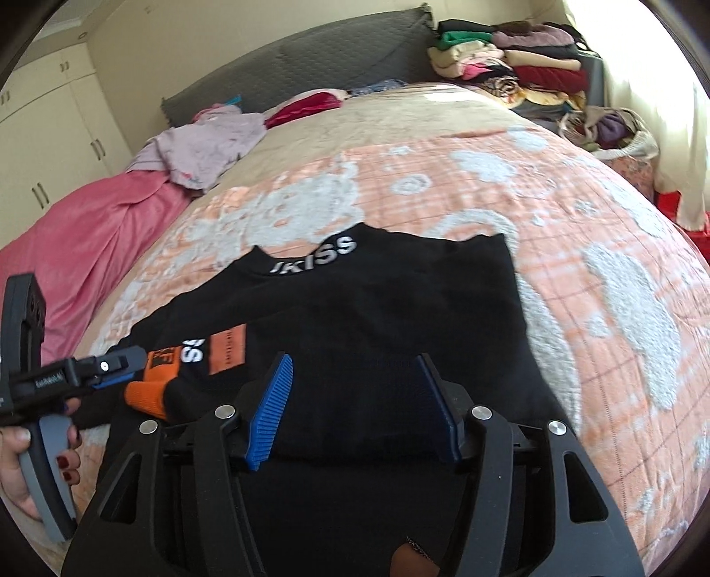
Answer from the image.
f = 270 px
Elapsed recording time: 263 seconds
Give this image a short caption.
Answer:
Black top laid out on a patterned bedspread
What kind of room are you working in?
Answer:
I'm in a bedroom, in front of a bed.
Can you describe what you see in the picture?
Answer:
A black top with white lettering at the collar lies on a bed with an orange-and-white cover, with grippers in the foreground, a hand at the left and piles of folded cloth in the background.
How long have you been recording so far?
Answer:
I have been recording for 263 seconds.
Checking: how far is the point at pixel (147, 394) from my camera right now? In cm, please.
Answer:
18.3 centimetres
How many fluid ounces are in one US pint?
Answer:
16 fluid ounces
